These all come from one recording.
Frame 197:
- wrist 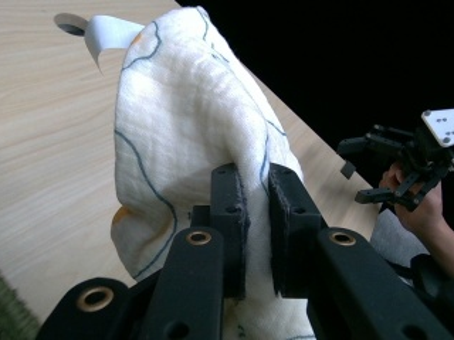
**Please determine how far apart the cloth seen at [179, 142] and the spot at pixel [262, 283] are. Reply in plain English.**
I'd say 56 mm.

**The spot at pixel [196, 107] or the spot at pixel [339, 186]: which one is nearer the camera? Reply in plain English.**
The spot at pixel [196, 107] is the nearer one.

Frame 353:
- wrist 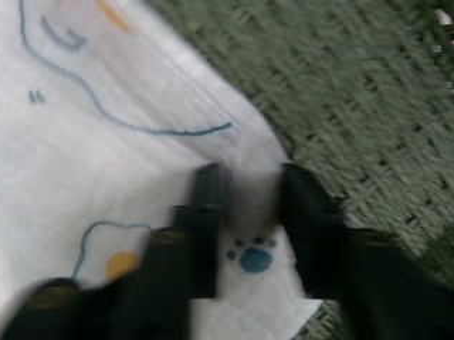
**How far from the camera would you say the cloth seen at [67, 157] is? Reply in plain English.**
I'd estimate 87 mm.

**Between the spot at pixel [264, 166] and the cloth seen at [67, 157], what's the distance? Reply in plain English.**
Around 57 mm, point to point.

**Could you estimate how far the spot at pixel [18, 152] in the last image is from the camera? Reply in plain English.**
It's 85 mm away.

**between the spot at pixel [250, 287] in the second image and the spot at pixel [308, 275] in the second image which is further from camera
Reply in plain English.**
The farther one is the spot at pixel [250, 287] in the second image.

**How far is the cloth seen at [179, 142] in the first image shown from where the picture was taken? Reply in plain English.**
It's about 113 mm away.

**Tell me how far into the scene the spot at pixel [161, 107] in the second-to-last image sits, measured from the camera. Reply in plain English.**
The depth is 114 mm.

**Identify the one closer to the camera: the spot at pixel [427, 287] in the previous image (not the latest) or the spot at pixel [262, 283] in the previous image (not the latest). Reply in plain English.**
The spot at pixel [262, 283] in the previous image (not the latest) is nearer the lens.

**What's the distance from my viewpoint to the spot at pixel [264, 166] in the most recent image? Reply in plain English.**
The depth is 92 mm.

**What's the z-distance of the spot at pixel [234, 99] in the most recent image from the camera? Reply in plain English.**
Roughly 98 mm.

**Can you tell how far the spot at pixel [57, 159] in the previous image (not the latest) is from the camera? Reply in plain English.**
Close to 301 mm.

